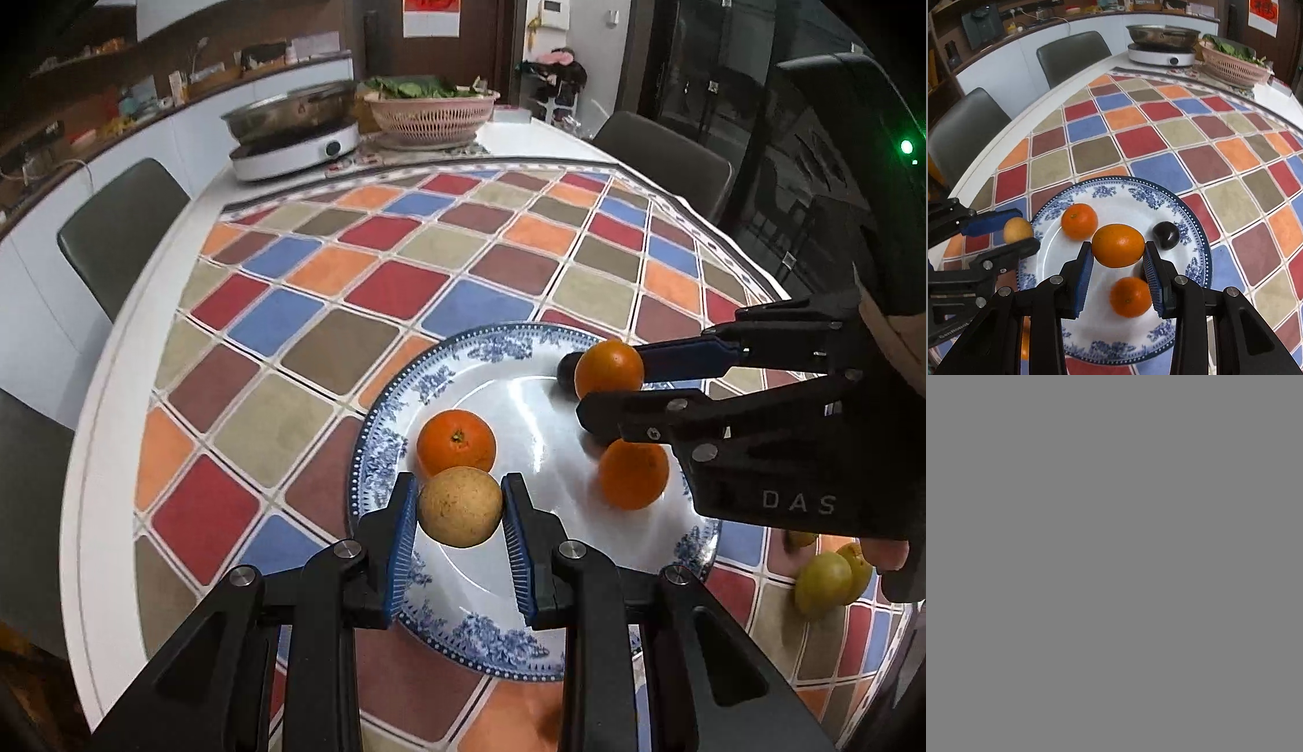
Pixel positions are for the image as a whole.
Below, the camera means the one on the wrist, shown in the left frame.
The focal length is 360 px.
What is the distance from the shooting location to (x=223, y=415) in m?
0.211

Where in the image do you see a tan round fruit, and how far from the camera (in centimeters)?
[461,505], 9.9 centimeters

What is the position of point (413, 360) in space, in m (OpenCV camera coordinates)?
(-0.028, -0.021, 0.223)

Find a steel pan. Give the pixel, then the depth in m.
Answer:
[294, 112], 0.381 m

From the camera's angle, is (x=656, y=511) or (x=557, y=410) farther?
(x=557, y=410)

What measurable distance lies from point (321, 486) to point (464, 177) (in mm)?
448

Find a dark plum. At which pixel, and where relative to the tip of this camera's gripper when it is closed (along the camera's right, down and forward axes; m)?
[566, 370], offset (0.066, -0.049, 0.082)

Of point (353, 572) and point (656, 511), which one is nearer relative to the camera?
point (353, 572)

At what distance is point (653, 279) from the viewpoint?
31.5 cm

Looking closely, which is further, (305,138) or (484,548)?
(305,138)

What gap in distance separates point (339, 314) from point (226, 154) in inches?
66.64

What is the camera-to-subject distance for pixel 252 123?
38.6 centimetres

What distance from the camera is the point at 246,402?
0.218 meters

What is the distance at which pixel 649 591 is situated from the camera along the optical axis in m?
0.063

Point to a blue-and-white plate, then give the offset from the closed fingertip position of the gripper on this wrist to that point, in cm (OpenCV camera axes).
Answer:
(382, 456), offset (-4.1, -0.1, 5.7)

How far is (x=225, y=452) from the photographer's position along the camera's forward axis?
0.194 m

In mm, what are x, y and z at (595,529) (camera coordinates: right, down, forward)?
(74, 74, 173)

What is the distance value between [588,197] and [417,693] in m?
0.559

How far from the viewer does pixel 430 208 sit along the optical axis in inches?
14.84

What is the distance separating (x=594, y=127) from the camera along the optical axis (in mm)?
1444

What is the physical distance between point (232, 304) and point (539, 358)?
0.278 m
